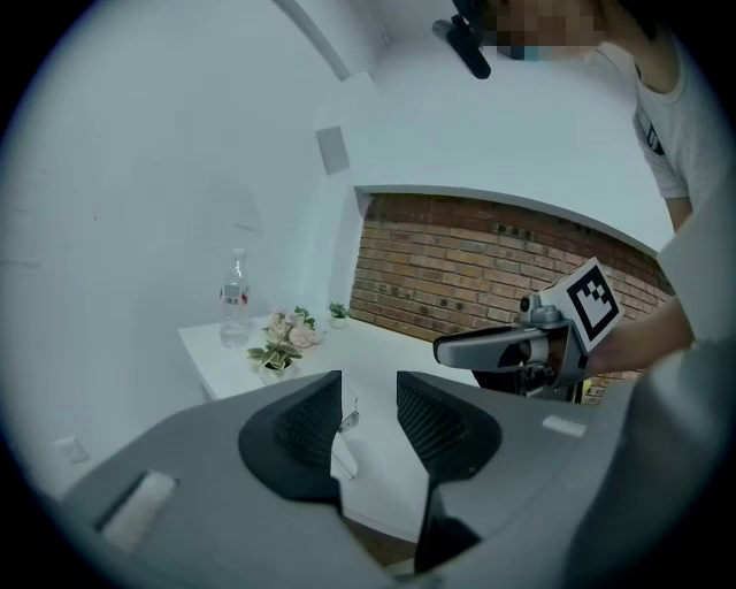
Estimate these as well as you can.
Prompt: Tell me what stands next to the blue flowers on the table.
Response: The flowers are pink rather than blue, and a clear bottle stands near them.

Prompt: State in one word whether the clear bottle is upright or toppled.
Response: Upright

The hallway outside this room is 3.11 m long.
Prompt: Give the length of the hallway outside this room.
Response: The hallway outside this room is 3.11 m long.

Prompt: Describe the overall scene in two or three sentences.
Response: A white table stands in a room with pale walls and a section of brick wall, holding a clear bottle, pink flowers and small potted plants. The jaws of a gripper fill the foreground. On the right, a person in a light top reaches out beside a second gripper-like device carrying a black-and-white square marker.

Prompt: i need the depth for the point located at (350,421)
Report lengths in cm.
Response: 22.7 cm or so.

